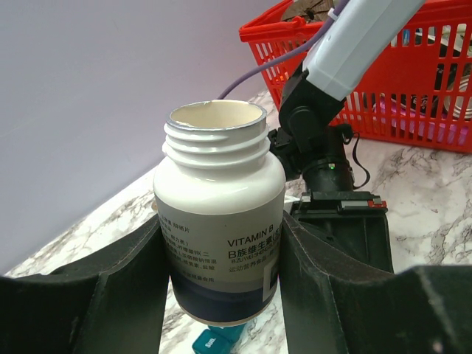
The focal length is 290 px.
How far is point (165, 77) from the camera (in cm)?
71.9
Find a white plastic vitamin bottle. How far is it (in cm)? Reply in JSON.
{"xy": [220, 181], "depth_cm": 9.1}
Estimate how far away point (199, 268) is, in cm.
10.4
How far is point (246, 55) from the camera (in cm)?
85.8
